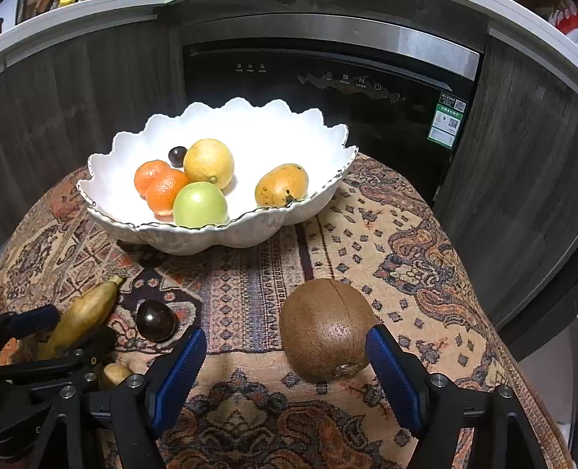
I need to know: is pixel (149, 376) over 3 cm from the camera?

yep

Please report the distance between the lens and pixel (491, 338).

I'd estimate 16.4 cm.

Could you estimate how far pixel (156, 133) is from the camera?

Depth: 30.1 cm.

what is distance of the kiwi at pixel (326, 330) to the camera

12.1 cm or so.

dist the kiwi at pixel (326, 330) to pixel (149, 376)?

About 8.6 cm apart.

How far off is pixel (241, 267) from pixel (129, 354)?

~11.3 cm

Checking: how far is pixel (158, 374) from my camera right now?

The depth is 7.0 cm.

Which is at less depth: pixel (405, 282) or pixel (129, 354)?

The nearer one is pixel (129, 354).

